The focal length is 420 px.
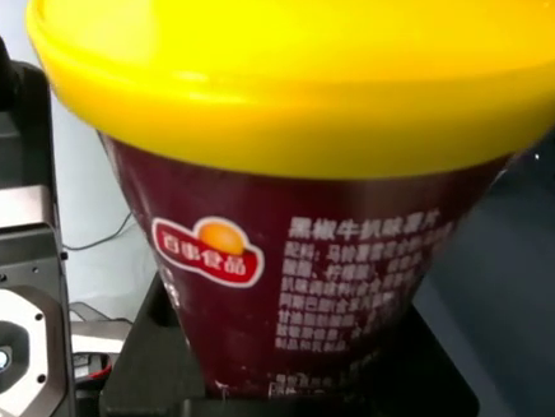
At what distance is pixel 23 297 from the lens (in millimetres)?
382

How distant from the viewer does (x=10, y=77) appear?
464 mm

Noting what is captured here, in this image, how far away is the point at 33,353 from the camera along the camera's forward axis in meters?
0.353

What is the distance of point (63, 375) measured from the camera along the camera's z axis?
354 millimetres

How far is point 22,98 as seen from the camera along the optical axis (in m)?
0.488

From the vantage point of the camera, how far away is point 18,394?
0.332 m

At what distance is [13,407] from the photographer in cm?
32.6

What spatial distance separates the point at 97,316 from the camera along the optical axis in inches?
40.41

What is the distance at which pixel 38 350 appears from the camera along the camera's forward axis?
0.355 meters
